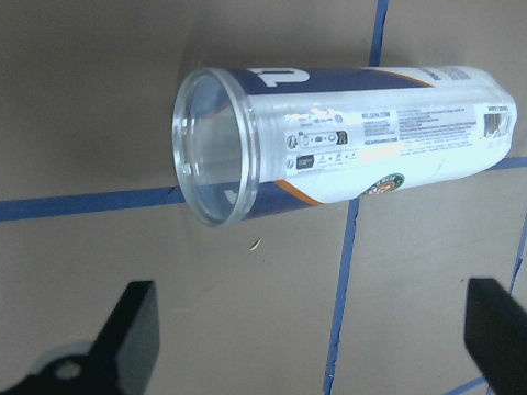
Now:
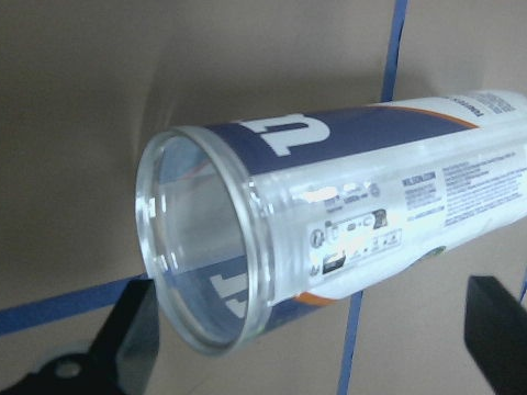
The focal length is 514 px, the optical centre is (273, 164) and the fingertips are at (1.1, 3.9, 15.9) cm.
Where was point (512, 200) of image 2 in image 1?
[462, 146]
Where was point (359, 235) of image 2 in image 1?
[325, 146]
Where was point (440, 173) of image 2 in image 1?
[394, 114]
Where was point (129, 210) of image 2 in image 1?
[168, 133]
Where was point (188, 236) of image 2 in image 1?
[208, 150]
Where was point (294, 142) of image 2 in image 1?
[281, 80]
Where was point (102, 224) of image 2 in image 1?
[149, 141]
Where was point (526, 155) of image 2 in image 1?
[475, 112]
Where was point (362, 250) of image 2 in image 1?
[327, 158]
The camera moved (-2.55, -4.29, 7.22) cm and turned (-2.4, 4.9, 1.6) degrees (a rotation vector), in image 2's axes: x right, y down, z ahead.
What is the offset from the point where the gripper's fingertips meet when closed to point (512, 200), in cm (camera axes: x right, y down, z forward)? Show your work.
In image 1: (462, 146)
Lens distortion: small
Without the rotation = (462, 146) rotated by (2.4, -4.9, -1.6) degrees = (413, 121)
Parallax in x = 413 − 512 = -99 px
Pixels from centre = 413 − 273 = 140 px
Depth = (focal length × move right − pixels from centre × move ahead) / parallax = (514 × (-2.55) − 140 × 7.22) / (-99) = (-1310.7 − 1010.8) / (-99) = -2321.5 / (-99) = 23.4 cm
Right of the camera = (x − centre x) × depth / focal length = (512 − 273) × 23.4 / 514 = 10.9 cm
Down from the camera = (y − centre y) × depth / focal length = (200 − 164) × 23.4 / 514 = 1.6 cm
From the fingertips = (right, down, depth) − fingertips = (10.9, 1.6, 23.4) − (1.1, 3.9, 15.9) = (9.8, -2.3, 7.5) cm
Between the fingers? no
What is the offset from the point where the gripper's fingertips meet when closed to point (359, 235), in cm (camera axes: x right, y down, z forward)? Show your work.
In image 1: (325, 146)
Lens distortion: small
Without the rotation = (325, 146) rotated by (2.4, -4.9, -1.6) degrees = (280, 124)
Parallax in y = 124 − 235 = -111 px
Pixels from centre = 124 − 164 = -40 px
Depth = (focal length × move down − pixels from centre × move ahead) / parallax = (514 × (-4.29) − (-40) × 7.22) / (-111) = (-2205.06 − (-288.8)) / (-111) = -1916.26 / (-111) = 17.3 cm
Right of the camera = (x − centre x) × depth / focal length = (359 − 273) × 17.3 / 514 = 2.9 cm
Down from the camera = (y − centre y) × depth / focal length = (235 − 164) × 17.3 / 514 = 2.4 cm
From the fingertips = (right, down, depth) − fingertips = (2.9, 2.4, 17.3) − (1.1, 3.9, 15.9) = (1.8, -1.5, 1.4) cm
Between the fingers? no
